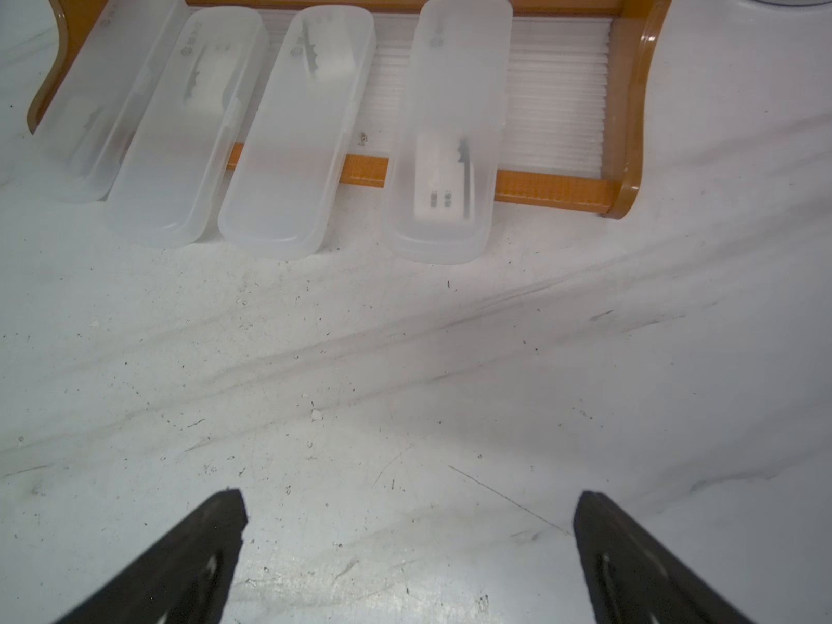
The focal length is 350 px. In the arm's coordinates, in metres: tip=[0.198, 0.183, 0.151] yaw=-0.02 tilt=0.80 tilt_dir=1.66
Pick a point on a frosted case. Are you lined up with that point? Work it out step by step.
Frosted case: at (285, 178)
Going straight down, the gripper lands at: (437, 469)
Error right in the picture ~ -0.107 m
Error up in the picture ~ 0.184 m
Picture right, in the arm's axes = (cos(yaw), sin(yaw)) = (cos(-0.02), sin(-0.02)) = (1.000, -0.020)
Picture up, in the arm's axes = (-sin(yaw), cos(yaw)) = (0.020, 1.000)
Move = error right * picture right + error up * picture up = -0.107 * (1.000, -0.020) + 0.184 * (0.020, 1.000) = (-0.103, 0.186) m
Target = tip + move = (0.198, 0.183) + (-0.103, 0.186) = (0.095, 0.369) m
Distance to move = sqrt((-0.103)**2 + 0.186**2) = 0.213 m
Lined up (within 0.02 m)? 0.213 >= 0.02, so no
